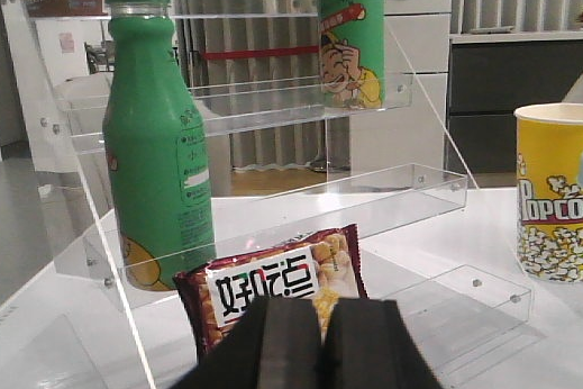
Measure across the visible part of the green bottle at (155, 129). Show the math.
Actual size ≈ 6.3 cm
Opposite edges: (103, 136), (203, 124)
Size in the image = √((203 − 103)² + (136 − 124)²) = 101 px
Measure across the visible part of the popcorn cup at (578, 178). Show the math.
Actual size ≈ 19.6 cm
Opposite edges: (578, 103), (578, 280)
Size in the image = 280 − 103 = 177 px
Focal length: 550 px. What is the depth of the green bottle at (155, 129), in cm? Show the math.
Depth = focal length × actual size / size in the image = 550 × 6.3 / 101 = 34.3 cm
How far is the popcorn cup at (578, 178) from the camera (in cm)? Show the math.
Depth = focal length × actual size / size in the image = 550 × 19.6 / 177 = 60.9 cm
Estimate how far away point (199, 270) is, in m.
0.350
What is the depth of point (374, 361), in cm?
9.0
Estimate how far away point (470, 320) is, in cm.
53.1
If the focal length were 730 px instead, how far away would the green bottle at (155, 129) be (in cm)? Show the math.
Depth = focal length × actual size / size in the image = 730 × 6.3 / 101 = 45.5 cm
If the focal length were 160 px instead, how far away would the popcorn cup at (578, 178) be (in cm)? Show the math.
Depth = focal length × actual size / size in the image = 160 × 19.6 / 177 = 17.7 cm
